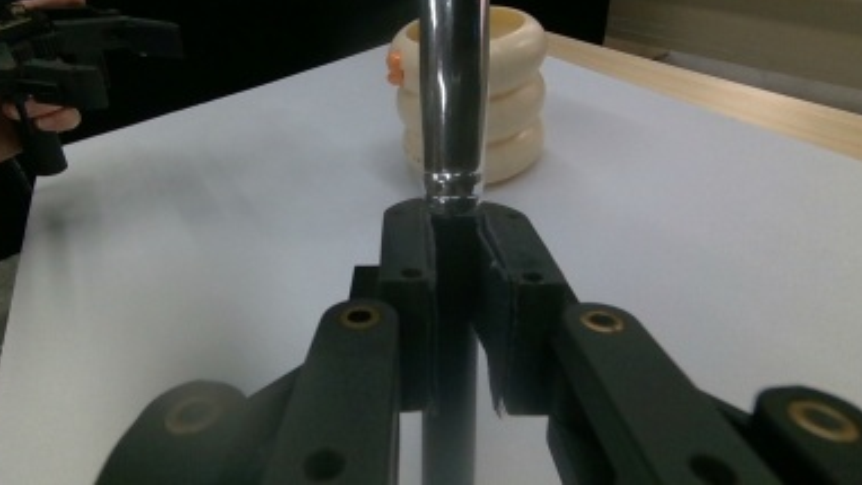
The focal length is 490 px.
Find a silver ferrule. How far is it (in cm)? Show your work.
Pixel: (452, 21)
Edges: (420, 94), (486, 94)
Size in the image = 486 − 420 = 66 px
True size ≈ 1.1 cm
Distance from the camera = focal length × true size / size in the image = 490 × 1.1 / 66 = 8.2 cm
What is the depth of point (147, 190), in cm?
40.9
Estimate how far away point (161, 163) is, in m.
0.447
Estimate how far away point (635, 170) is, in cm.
33.0
